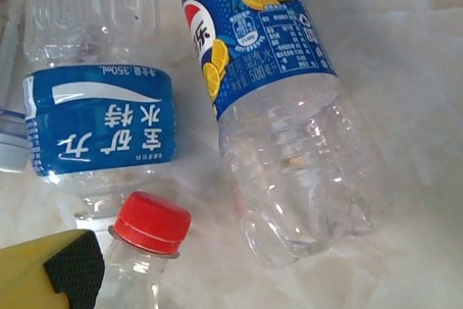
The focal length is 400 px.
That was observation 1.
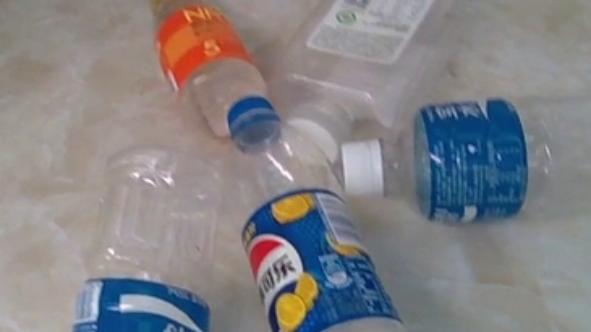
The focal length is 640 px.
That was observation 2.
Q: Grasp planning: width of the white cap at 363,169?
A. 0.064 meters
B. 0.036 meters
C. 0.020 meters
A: C
